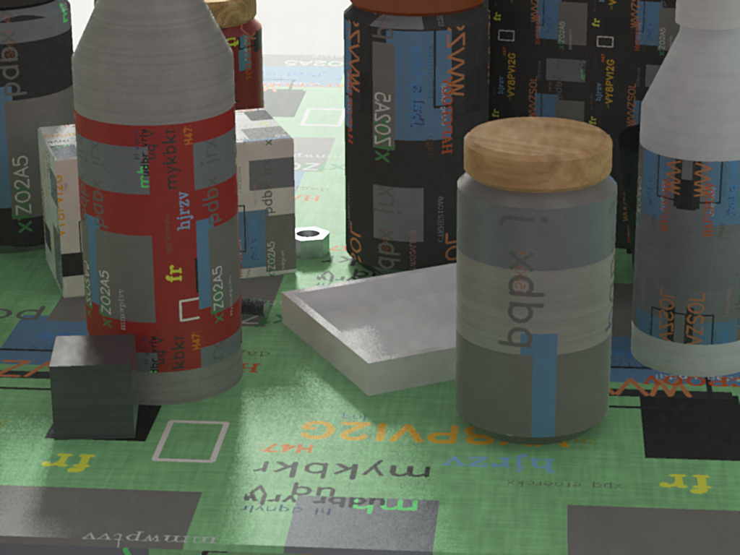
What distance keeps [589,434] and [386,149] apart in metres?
0.21

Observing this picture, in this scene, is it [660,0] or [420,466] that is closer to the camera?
[420,466]

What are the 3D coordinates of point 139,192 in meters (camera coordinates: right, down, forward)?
(-0.094, -0.034, 0.816)

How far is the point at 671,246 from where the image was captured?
85.8cm

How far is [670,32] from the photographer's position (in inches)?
38.79

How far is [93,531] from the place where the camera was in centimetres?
74.1

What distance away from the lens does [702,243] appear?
0.85 meters

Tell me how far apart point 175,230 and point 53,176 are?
0.506ft

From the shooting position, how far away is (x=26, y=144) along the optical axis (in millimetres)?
1007

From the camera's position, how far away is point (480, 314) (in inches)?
31.26

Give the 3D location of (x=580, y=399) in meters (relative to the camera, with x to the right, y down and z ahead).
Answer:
(0.084, 0.049, 0.802)

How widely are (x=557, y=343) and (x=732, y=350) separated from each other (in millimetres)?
119

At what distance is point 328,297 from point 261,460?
0.515ft

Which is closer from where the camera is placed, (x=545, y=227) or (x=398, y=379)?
(x=545, y=227)

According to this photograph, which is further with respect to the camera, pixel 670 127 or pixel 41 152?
pixel 41 152

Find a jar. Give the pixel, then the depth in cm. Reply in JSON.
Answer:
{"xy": [535, 279], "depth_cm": 77.9}

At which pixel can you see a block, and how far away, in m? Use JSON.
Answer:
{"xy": [94, 386], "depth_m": 0.809}

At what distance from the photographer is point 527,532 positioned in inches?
29.08

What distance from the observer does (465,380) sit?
0.81m
